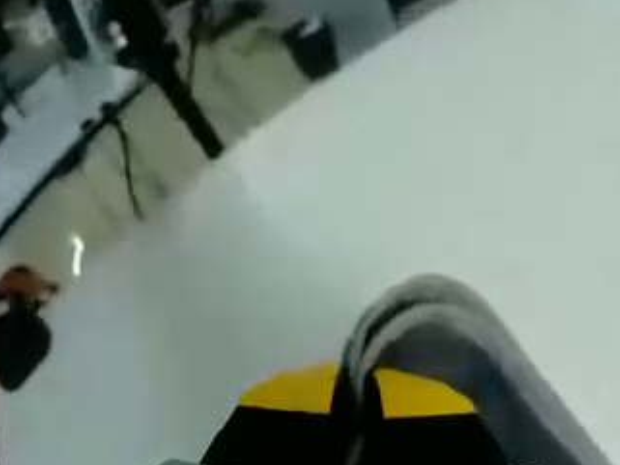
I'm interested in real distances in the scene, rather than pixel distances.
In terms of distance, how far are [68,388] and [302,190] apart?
271 mm

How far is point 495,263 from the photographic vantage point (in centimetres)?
22.0

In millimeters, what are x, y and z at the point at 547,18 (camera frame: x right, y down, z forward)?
(273, -243, 365)

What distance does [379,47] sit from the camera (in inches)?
17.93

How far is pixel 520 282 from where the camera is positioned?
205mm

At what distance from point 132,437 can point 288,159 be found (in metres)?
0.270

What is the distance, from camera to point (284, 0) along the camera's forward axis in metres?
2.157

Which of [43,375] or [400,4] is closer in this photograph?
[43,375]

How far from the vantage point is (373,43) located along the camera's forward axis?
2.011 m

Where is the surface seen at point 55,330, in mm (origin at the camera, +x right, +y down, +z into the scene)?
(-259, 106, 348)

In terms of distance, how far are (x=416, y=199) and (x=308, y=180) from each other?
3.91 inches

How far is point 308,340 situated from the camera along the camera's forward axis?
24.0cm

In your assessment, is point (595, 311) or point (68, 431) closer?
point (595, 311)

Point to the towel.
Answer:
(476,357)

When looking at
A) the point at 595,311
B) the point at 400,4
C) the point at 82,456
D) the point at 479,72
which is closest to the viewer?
the point at 595,311

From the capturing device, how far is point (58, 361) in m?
0.316

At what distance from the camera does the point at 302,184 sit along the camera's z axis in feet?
1.111

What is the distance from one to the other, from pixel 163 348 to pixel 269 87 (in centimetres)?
227.9
